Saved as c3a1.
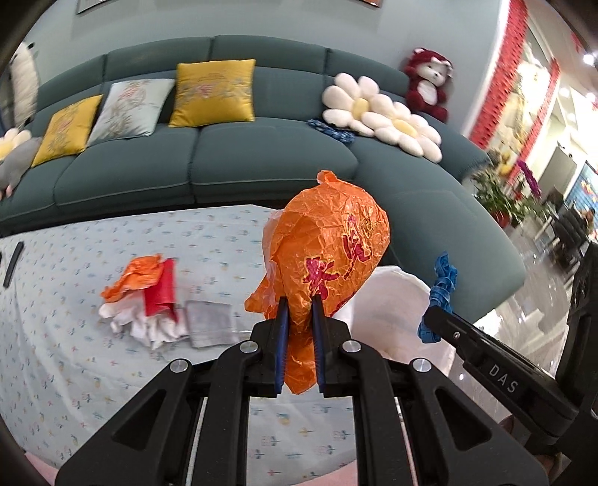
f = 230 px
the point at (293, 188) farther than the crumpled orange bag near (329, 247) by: 81 centimeters
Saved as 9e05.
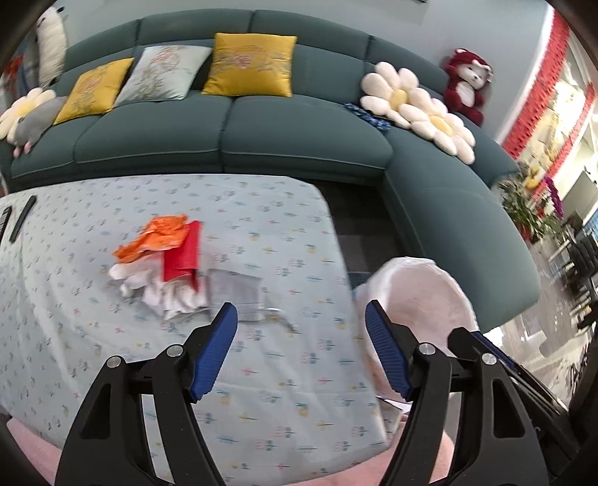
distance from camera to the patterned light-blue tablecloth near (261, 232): 39 centimeters
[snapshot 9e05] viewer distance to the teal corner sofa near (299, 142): 79 centimeters
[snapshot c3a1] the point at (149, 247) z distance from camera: 39 centimeters
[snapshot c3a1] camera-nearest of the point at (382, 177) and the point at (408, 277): The point at (408, 277)
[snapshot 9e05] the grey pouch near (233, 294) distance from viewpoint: 29 centimeters
